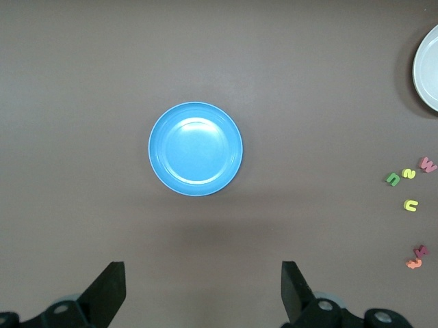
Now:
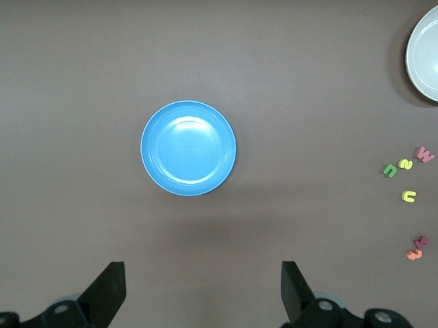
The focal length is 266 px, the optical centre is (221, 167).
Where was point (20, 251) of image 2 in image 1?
[23, 244]
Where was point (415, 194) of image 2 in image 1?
[416, 203]
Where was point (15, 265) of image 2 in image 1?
[18, 258]
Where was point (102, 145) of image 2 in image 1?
[110, 142]
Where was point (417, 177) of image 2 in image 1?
[420, 187]
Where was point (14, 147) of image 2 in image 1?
[23, 141]
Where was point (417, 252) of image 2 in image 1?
[416, 261]
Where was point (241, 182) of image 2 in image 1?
[246, 184]
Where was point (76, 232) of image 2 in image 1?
[80, 228]
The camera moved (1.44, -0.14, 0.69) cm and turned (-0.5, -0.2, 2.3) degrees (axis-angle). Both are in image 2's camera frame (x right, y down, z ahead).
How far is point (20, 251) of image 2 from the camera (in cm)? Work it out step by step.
Same point in image 1: (23, 244)
Lens distortion: small
With the camera's turn undone = (23, 244) rotated by (0.5, 0.2, -2.3) degrees = (28, 249)
Parallax in x = 28 - 20 = 8 px, too small to triangulate
Depth by eye ≈ 60.5 cm
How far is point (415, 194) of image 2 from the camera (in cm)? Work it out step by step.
Same point in image 1: (416, 203)
Lens distortion: small
With the camera's turn undone = (416, 203) rotated by (0.5, 0.2, -2.3) degrees = (418, 193)
Parallax in x = 418 - 415 = 3 px, too small to triangulate
Depth by eye ≈ 57.1 cm
